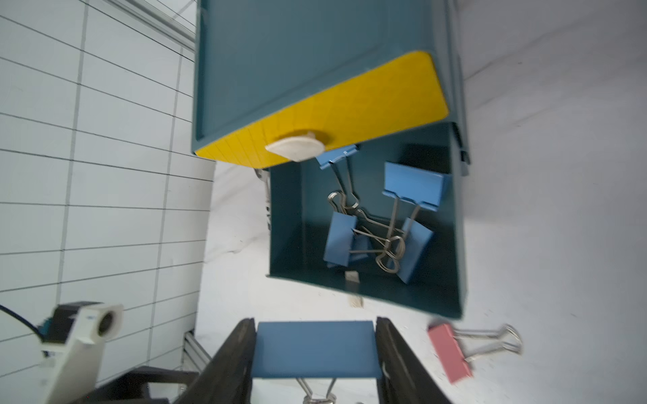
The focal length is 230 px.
**Question:** What's the camera's distance to the blue binder clip at column 315, row 352 in centimetres? No need to be exact.
**Answer:** Depth: 8 cm.

**Question:** The spot at pixel column 52, row 59 and the spot at pixel column 375, row 169: which is further from the camera?
**Answer:** I think the spot at pixel column 52, row 59.

**Question:** What's the distance from my viewpoint to the spot at pixel column 484, row 103 in centimetres? No need to be exact.
**Answer:** Close to 25 cm.

**Question:** What is the distance between the camera and the spot at pixel column 488, row 59 in centimetres? No need to be exact.
**Answer:** Approximately 25 cm.

**Question:** Which has the larger distance to the camera, the spot at pixel column 268, row 346 or the spot at pixel column 246, row 289?
**Answer:** That would be the spot at pixel column 246, row 289.

**Question:** is the spot at pixel column 301, row 145 further away than 30 cm from cam
Write 1 for yes and 0 for no.
**Answer:** 0

**Question:** I want to know how far the spot at pixel column 52, row 59 is from the blue binder clip at column 315, row 352. Measure in centimetres. No need to be exact.
**Answer:** I'd say 66 cm.

**Question:** Could you work out the distance between the spot at pixel column 375, row 169 and the spot at pixel column 268, row 346 in centimetres? No need to be exact.
**Answer:** Around 19 cm, point to point.

